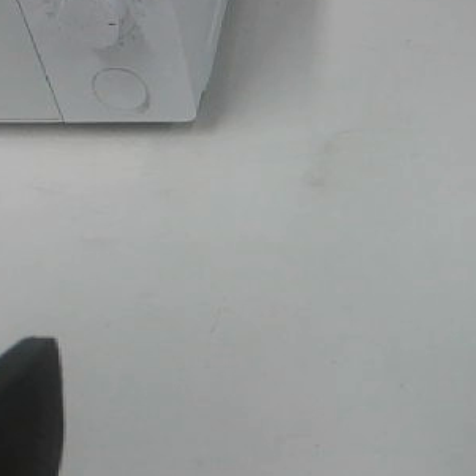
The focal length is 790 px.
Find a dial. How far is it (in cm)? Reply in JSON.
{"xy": [90, 11], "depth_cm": 45.4}
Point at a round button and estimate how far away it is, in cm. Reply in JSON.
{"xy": [119, 89], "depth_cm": 51.6}
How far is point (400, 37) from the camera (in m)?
0.612
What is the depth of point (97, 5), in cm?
45.1
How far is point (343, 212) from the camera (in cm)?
49.1
